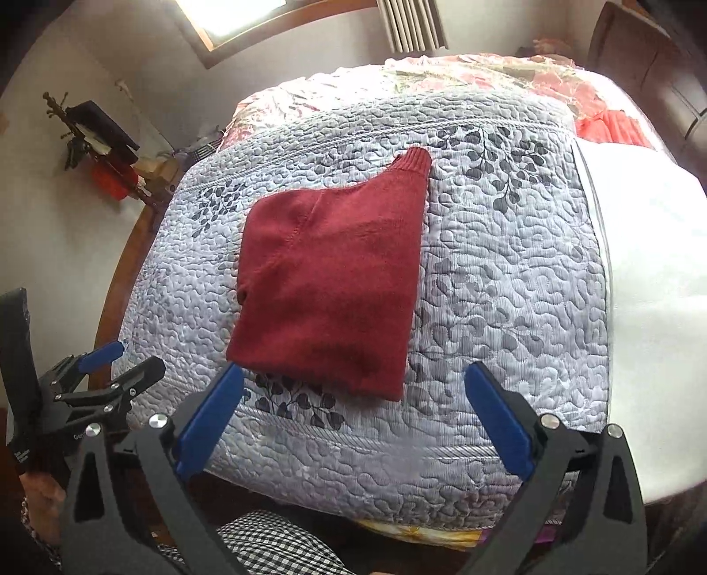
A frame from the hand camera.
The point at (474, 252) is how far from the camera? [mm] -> The camera is 337 mm from the point at (474, 252).
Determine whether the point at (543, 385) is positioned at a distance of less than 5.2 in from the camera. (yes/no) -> no
